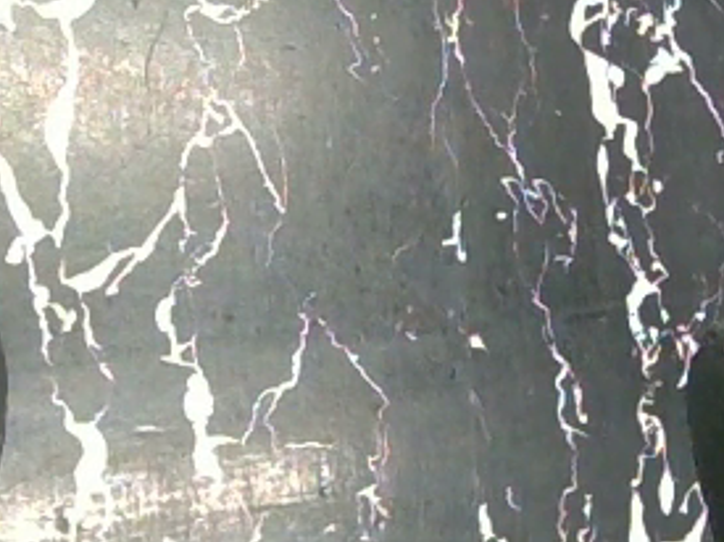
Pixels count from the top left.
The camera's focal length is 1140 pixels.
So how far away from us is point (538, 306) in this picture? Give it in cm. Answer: 38.8 centimeters
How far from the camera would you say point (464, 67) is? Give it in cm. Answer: 37.5 centimeters
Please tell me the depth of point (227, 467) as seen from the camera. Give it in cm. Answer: 33.0 centimeters
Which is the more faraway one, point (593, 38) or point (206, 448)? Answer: Point (593, 38)
